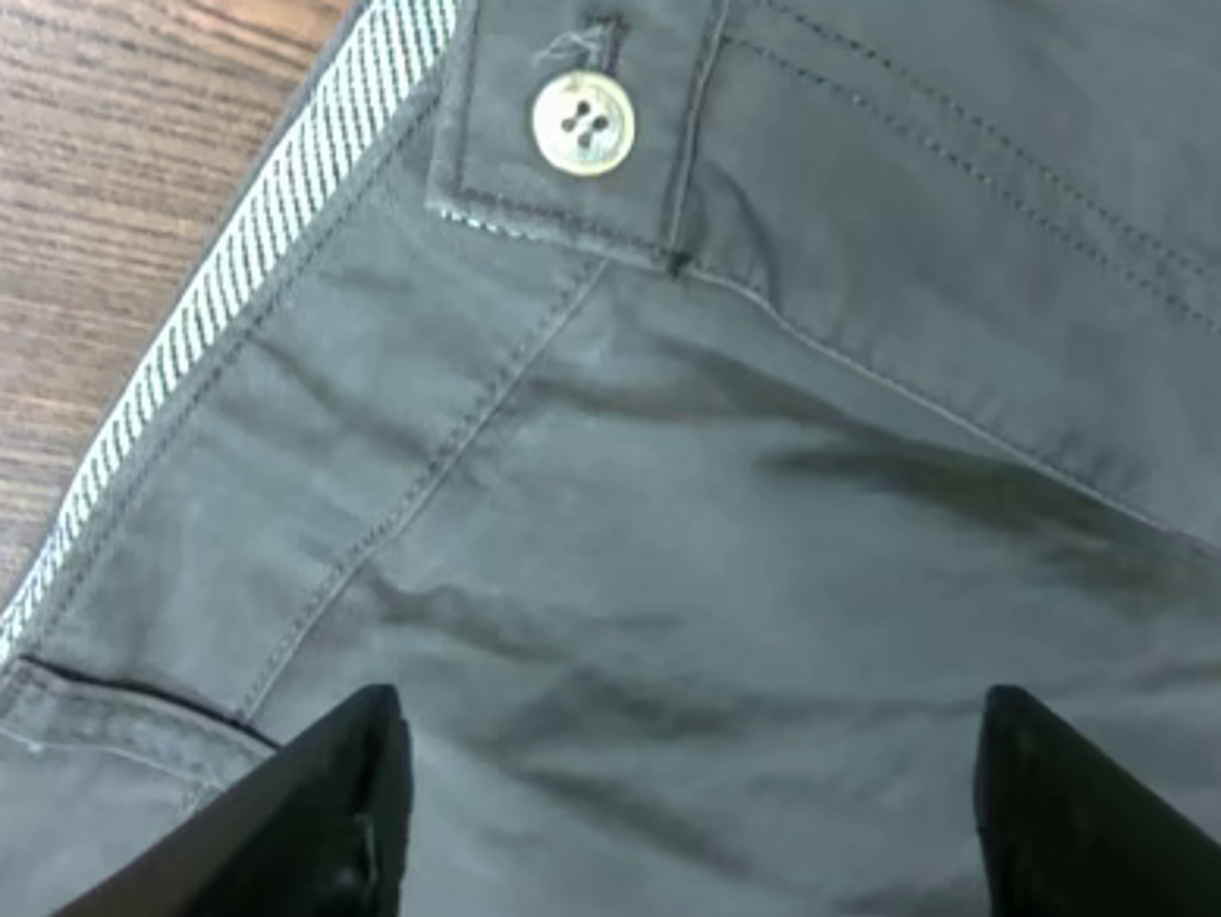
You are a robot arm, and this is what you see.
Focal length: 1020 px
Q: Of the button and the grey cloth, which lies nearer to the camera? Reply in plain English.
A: The button, by the look of it.
